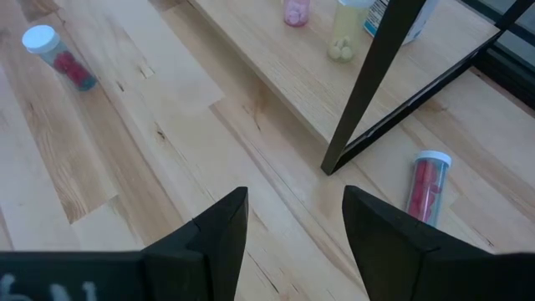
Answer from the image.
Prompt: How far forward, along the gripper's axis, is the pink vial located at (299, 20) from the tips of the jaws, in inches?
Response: Roughly 6.8 in

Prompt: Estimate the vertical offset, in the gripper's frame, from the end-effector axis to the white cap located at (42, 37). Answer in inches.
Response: Up 2.6 in

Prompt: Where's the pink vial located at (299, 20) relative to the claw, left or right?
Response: Right

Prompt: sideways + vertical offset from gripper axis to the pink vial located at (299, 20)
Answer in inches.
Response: Right 0.6 in, up 3.2 in

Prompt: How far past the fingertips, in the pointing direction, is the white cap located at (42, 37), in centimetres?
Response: Roughly 15.2 cm

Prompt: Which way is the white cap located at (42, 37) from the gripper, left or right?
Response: Left

